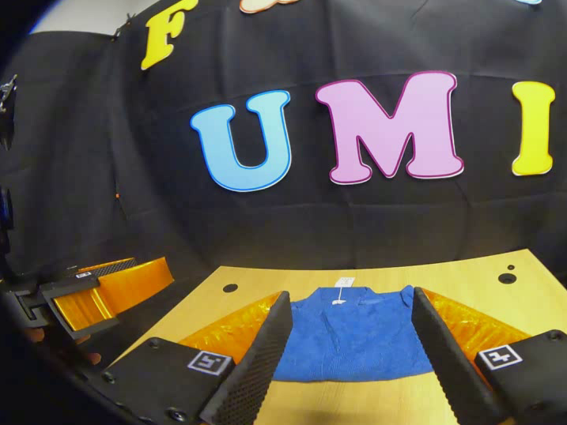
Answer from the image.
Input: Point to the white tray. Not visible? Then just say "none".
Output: none
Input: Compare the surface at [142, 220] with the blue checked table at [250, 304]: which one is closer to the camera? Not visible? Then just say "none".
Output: none
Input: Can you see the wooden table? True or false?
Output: True.
